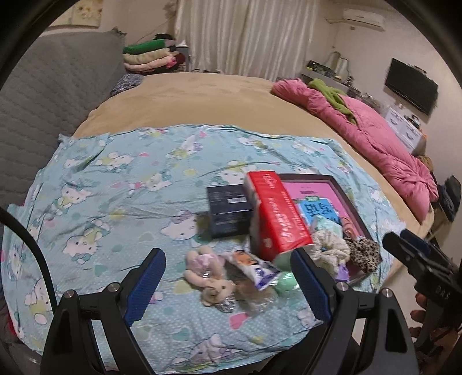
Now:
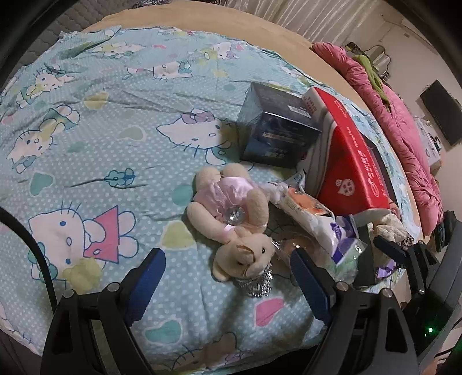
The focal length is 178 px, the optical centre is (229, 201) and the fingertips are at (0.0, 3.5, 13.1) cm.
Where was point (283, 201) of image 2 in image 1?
[233, 260]
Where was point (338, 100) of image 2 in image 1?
[270, 171]
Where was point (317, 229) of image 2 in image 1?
[248, 273]
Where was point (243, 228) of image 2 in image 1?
[212, 278]
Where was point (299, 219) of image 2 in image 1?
[240, 268]
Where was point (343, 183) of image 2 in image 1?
[266, 240]
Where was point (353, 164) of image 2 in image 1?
[271, 227]
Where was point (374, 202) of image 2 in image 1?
[288, 246]
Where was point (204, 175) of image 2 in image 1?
[190, 255]
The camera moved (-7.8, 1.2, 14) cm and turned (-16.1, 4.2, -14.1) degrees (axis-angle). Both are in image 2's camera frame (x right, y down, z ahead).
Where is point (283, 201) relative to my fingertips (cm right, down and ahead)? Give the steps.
Match in image 1: (233, 260)
Lens distortion: small
Corrected for the turn = (233, 260) rotated by (16.1, -4.2, 14.1) degrees = (212, 206)
Shift in x = 212 − 283 = -71 px
Pixels from centre = 212 − 229 = -17 px
Depth = (focal length × move right − pixels from centre × move ahead) ÷ shift = (178 × (-7.8) − (-17) × 14) ÷ (-71) = (-1388.4 − (-238)) ÷ (-71) = -1150.4 ÷ (-71) = 16.2 cm
Right of the camera ≈ 5.1 cm
Down from the camera ≈ 0.0 cm
Offset = (right, down, depth) − fingertips = (5.1, 0.0, 16.2) − (0.0, 3.5, 13.1) = (5.1, -3.5, 3.1) cm
Between the fingers? no
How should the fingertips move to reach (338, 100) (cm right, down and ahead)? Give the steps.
Match in image 1: (270, 171)
Lens distortion: too large to triangulate
Estimated depth ≈ 19.4 cm
Right of the camera ≈ 16.1 cm
Down from the camera ≈ -14.9 cm
Offset = (right, down, depth) − fingertips = (16.1, -14.9, 19.4) − (0.0, 3.5, 13.1) = (16.1, -18.4, 6.3) cm
Between the fingers? no
